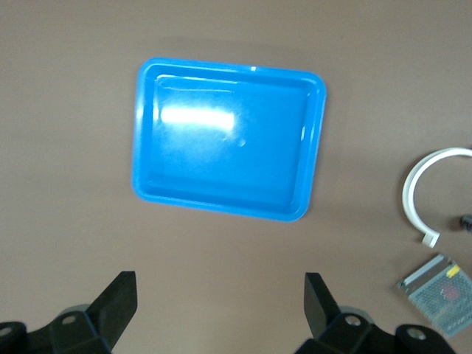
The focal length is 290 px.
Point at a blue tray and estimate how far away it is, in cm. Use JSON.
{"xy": [226, 133], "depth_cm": 53.6}
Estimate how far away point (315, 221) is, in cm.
54.6
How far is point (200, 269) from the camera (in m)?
0.584
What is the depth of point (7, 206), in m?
0.605
